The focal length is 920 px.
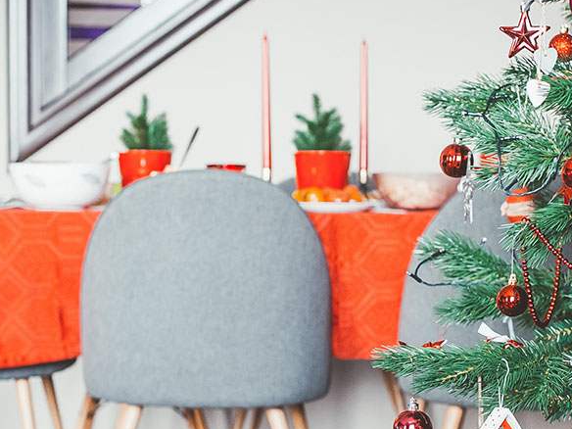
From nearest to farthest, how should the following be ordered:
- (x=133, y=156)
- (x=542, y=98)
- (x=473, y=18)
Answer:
(x=542, y=98) → (x=133, y=156) → (x=473, y=18)

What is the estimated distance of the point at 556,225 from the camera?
96 centimetres

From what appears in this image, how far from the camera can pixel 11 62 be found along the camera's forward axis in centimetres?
265

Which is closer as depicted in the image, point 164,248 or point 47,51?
point 164,248

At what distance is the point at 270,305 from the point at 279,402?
166mm

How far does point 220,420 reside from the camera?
8.57 ft

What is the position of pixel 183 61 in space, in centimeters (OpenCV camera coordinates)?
(-28, -43, 264)

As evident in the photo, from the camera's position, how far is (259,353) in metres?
1.53

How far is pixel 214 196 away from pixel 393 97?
1.20 meters

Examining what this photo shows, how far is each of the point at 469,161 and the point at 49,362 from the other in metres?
1.04

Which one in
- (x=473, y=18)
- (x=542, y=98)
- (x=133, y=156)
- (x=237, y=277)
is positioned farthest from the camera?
(x=473, y=18)

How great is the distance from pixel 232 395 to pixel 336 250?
35 centimetres

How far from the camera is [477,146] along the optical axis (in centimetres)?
100

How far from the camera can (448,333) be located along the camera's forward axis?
1495 millimetres

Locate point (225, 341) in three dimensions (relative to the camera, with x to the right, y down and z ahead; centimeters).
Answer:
(-10, 21, 152)

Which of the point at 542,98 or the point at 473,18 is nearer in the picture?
the point at 542,98

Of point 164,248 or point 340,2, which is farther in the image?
point 340,2

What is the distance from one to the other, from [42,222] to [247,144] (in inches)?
38.0

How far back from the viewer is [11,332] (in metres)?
1.75

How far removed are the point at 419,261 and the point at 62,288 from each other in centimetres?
78

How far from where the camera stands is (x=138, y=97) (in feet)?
8.69

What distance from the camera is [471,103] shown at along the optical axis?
1.02 metres

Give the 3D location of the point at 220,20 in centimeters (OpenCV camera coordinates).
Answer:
(-18, -54, 264)
